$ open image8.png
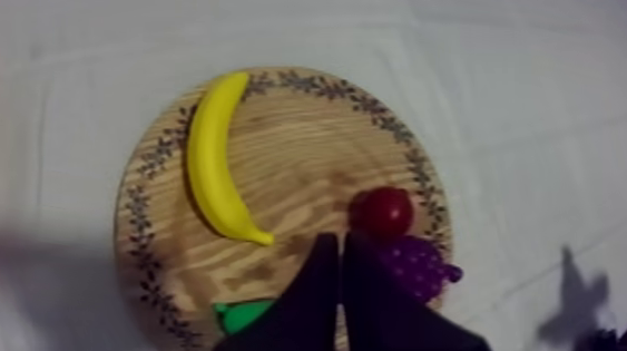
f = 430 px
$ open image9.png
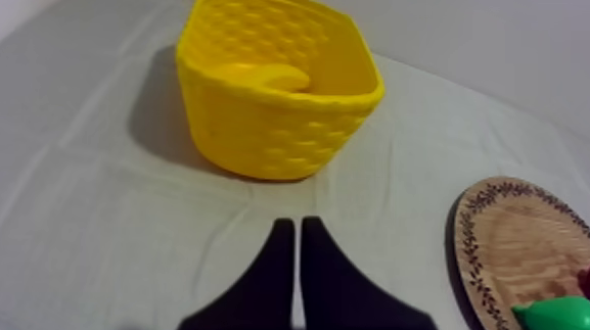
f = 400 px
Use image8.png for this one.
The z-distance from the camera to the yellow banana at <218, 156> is 349 mm.
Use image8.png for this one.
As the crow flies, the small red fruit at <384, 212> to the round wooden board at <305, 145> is 103 mm.
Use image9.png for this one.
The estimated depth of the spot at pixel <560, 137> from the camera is 727 mm.
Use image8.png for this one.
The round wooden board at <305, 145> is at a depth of 423 mm.
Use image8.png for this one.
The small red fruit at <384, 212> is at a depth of 384 mm.
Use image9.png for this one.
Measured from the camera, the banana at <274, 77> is 513 mm away.
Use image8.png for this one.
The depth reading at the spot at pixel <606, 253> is 536 mm.
